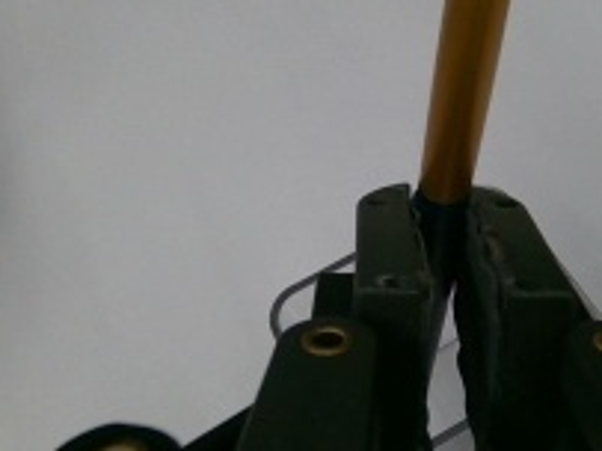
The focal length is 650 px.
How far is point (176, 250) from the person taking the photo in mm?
284

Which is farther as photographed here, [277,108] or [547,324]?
[277,108]

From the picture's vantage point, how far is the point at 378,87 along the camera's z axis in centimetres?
29.7

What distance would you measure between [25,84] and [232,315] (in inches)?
7.39

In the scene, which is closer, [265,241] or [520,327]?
[520,327]

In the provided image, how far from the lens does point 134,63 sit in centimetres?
34.4

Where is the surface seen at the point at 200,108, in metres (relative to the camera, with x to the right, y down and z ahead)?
(-0.048, -0.057, 0.318)

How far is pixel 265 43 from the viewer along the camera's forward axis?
328 millimetres

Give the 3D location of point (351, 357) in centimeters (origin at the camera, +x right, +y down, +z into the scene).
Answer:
(0.5, 1.4, 6.7)

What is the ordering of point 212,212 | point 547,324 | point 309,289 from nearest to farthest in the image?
point 547,324 < point 309,289 < point 212,212

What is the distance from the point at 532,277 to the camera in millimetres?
74

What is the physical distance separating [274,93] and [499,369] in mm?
253

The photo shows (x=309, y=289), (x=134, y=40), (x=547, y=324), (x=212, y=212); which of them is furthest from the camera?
(x=134, y=40)

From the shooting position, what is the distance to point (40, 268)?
0.978 feet

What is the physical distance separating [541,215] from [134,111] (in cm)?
20.1

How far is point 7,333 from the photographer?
287 millimetres

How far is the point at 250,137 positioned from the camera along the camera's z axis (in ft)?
0.991

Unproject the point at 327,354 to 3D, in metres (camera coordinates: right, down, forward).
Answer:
(0.003, 0.013, 0.068)

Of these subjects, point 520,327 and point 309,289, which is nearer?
point 520,327

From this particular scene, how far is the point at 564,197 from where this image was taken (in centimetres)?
25.1

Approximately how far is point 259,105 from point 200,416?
0.470ft

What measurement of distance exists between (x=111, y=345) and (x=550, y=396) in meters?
0.226

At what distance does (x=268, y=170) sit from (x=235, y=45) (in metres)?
0.081
